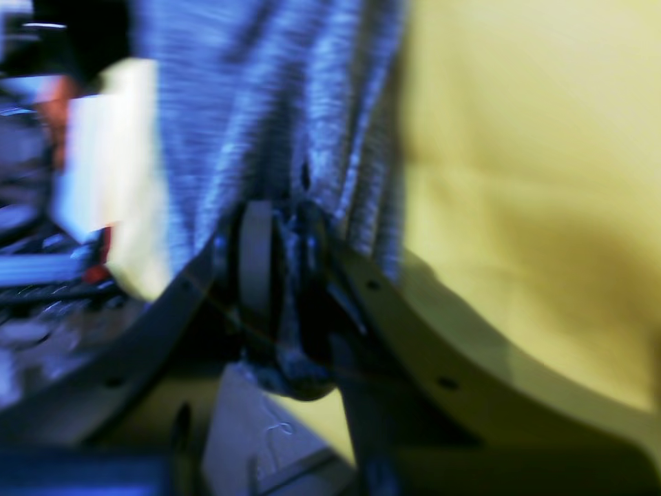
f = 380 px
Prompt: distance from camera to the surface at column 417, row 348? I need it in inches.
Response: 2.6 inches.

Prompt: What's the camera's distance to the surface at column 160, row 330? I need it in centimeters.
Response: 6.8 centimeters.

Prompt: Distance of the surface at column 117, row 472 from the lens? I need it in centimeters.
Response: 3.6 centimeters.

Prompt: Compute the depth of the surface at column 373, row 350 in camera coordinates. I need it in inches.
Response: 2.8 inches.

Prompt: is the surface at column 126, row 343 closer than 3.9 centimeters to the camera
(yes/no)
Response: No.

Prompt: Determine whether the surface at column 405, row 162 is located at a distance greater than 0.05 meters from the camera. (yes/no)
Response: Yes.

